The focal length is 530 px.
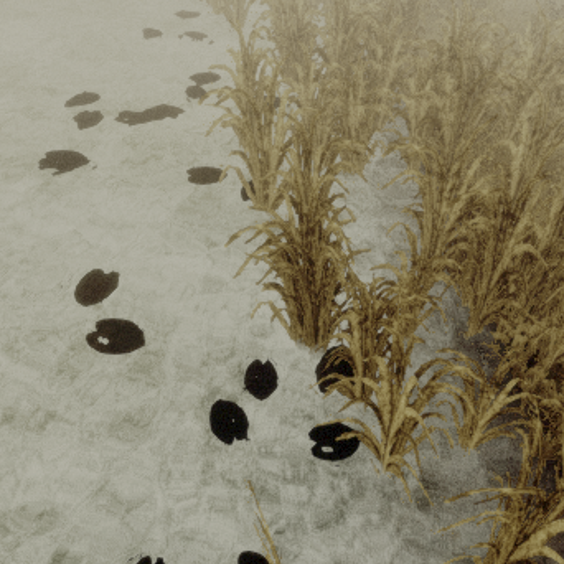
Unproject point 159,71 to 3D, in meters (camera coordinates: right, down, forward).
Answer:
(-2.12, -3.68, 8.90)

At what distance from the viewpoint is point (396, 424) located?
3601 mm

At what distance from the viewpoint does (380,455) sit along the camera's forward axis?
4.17m

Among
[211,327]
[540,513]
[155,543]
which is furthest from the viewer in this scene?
[211,327]

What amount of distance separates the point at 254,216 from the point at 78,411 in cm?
281

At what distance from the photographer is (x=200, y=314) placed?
17.7ft

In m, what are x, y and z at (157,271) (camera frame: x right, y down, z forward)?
(-1.30, -0.16, 5.79)

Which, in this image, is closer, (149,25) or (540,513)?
(540,513)

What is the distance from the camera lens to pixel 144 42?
965cm

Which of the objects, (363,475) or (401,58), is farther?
(401,58)

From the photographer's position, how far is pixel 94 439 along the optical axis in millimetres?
4576

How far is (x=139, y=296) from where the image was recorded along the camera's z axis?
5.57 meters

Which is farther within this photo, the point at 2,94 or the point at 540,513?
the point at 2,94

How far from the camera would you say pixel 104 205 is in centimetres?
648

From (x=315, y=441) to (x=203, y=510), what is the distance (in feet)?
3.01

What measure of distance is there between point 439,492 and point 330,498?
0.81 meters

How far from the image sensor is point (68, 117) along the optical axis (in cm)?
771

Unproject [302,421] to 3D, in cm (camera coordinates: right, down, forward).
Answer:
(19, 110, 458)

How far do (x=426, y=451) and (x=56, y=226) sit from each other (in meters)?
4.54

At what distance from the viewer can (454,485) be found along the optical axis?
419 cm

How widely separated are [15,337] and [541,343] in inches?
185

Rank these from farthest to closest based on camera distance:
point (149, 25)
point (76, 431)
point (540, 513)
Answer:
point (149, 25)
point (76, 431)
point (540, 513)

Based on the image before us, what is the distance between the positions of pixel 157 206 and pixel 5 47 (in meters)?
5.20
